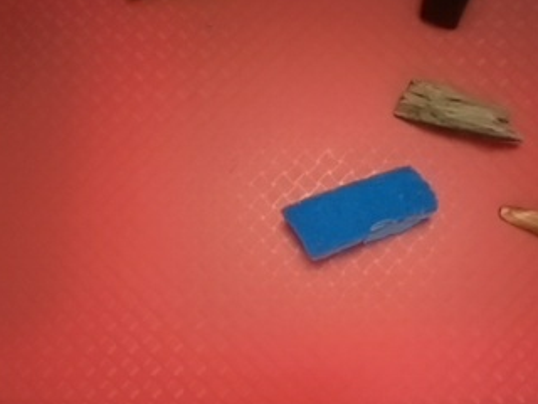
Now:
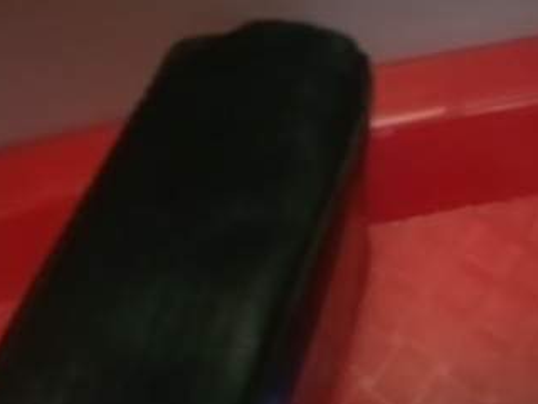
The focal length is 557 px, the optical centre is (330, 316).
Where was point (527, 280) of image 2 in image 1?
out of view
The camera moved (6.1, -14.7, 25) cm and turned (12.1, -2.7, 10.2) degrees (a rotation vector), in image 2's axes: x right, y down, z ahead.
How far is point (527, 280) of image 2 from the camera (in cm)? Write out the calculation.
Match in image 1: out of view, so can't triangulate
Estimated depth: about 8.4 cm
